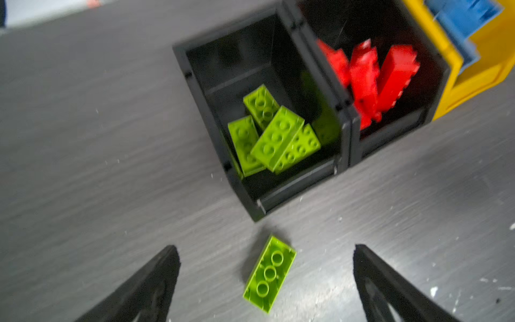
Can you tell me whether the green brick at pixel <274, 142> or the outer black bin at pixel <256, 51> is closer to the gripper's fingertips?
green brick
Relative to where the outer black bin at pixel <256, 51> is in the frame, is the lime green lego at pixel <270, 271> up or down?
down
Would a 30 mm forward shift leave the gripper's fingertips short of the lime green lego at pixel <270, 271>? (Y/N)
Y
